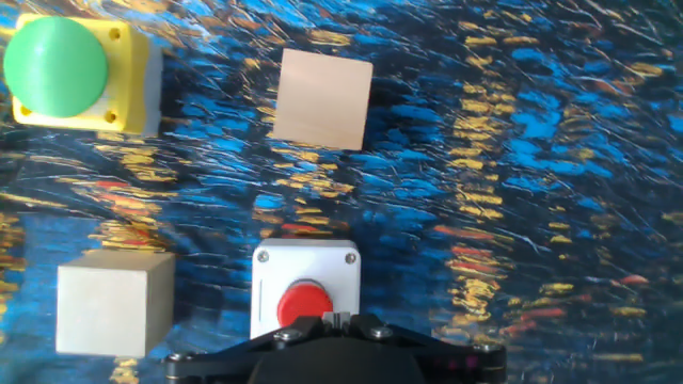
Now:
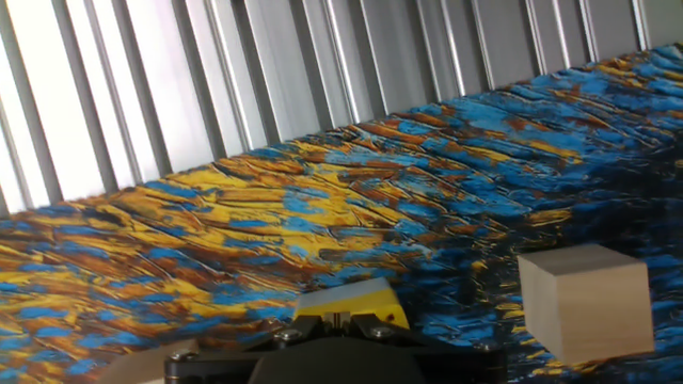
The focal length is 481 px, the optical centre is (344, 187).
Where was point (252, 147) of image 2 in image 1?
out of view
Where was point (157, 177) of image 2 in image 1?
out of view
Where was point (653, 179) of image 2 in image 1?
[435, 33]
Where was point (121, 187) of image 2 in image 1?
out of view
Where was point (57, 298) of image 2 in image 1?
out of view
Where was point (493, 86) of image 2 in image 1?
out of view
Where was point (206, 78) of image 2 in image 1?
out of view
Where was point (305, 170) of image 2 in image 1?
out of view
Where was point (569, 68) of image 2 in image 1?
out of view
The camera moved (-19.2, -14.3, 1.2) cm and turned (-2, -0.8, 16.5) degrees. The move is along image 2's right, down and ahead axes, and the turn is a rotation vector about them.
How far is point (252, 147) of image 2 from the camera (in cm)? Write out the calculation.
In image 1: out of view, so can't triangulate
Depth ≈ 34.8 cm
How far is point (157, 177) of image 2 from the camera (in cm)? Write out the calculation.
In image 1: out of view, so can't triangulate
Depth ≈ 34.7 cm
